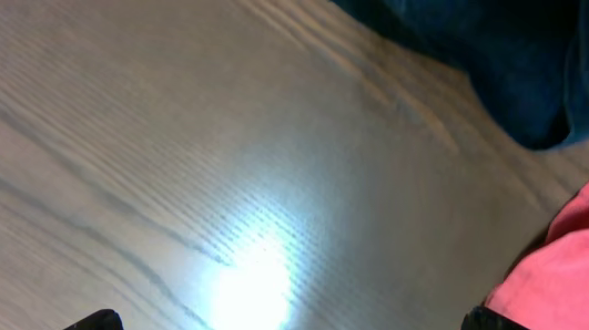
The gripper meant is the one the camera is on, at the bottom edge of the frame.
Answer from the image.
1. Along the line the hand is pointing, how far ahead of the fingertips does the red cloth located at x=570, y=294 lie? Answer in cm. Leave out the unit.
14.7
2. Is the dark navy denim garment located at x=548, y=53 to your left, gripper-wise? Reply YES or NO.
NO.
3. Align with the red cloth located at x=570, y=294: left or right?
right
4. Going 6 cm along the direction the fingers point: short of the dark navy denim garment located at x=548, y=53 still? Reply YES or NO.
YES.
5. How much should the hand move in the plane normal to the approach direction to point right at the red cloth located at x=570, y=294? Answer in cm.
21.7 right / 11.6 down
